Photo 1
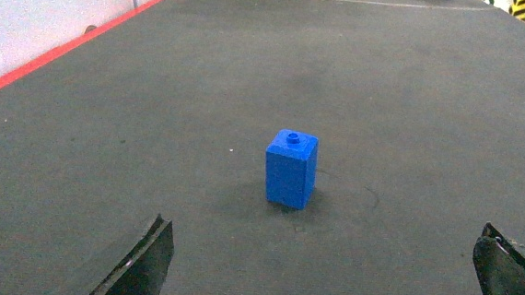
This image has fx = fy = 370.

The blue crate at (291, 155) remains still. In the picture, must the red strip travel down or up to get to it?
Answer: Down.
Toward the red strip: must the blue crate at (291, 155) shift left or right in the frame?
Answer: Left.
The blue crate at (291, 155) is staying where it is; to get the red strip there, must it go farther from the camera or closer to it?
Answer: Closer.
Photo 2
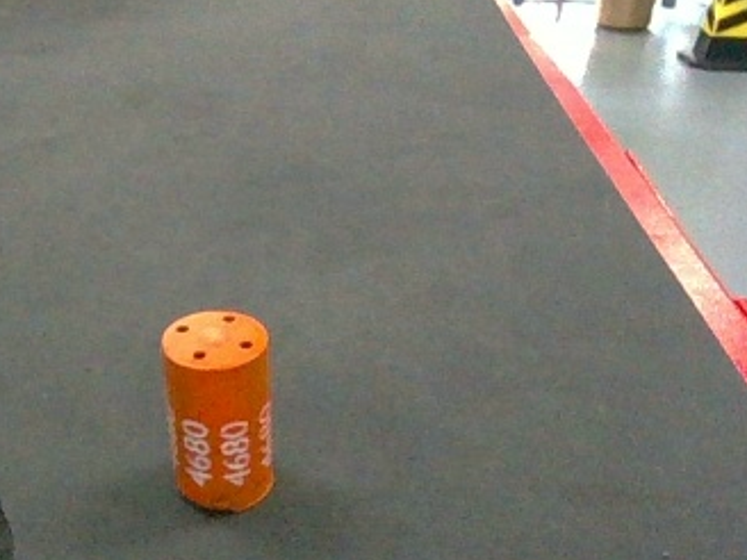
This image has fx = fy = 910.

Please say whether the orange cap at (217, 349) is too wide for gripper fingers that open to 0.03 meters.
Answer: Yes.
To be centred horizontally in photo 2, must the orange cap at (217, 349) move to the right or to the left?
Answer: Right.
